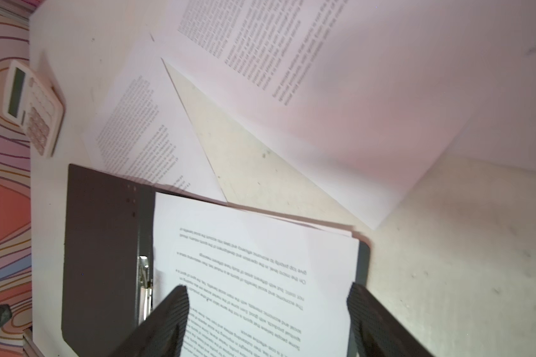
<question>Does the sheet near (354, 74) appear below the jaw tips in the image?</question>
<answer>No.</answer>
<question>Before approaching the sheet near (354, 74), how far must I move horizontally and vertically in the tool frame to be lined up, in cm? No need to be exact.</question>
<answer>Shift 6 cm right and 8 cm up.</answer>
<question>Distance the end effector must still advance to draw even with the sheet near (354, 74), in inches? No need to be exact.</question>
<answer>4 in more.</answer>
